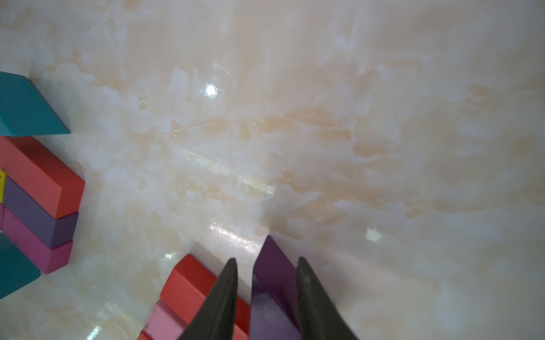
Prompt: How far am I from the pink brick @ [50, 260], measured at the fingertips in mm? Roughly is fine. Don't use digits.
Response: One hundred ninety-one millimetres

